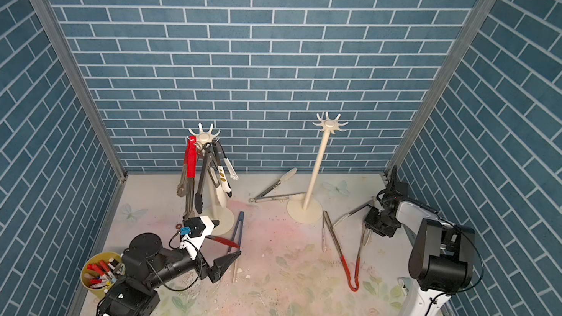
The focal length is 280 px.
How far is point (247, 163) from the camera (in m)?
1.232
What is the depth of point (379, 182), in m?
1.224
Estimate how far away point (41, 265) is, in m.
0.775
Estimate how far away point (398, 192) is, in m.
0.841
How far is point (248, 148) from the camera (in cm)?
117.1
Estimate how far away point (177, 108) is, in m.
1.029
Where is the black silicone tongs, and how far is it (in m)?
(212, 152), 0.759 m
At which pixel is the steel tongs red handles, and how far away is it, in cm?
(329, 222), 105.7 cm
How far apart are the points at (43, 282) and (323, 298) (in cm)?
81.7
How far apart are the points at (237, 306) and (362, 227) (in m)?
0.546
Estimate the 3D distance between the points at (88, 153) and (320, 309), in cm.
95.5
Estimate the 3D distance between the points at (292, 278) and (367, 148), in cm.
64.2
